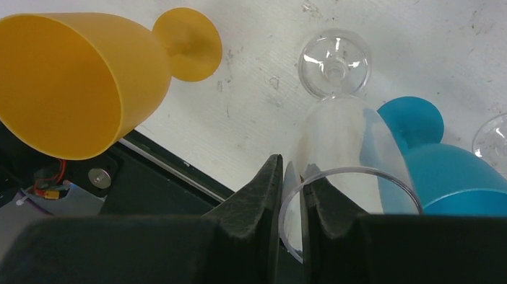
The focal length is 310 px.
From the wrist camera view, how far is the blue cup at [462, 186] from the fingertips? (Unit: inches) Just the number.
3.7
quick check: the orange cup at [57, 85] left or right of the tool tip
left
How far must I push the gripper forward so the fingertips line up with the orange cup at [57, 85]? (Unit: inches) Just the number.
2.2
